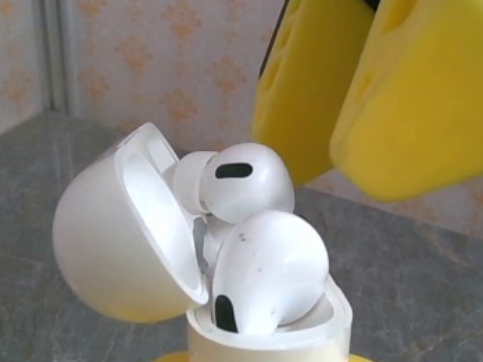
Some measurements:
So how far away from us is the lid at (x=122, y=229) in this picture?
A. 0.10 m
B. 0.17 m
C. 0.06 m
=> C. 0.06 m
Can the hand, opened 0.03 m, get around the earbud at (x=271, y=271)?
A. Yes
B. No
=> A. Yes
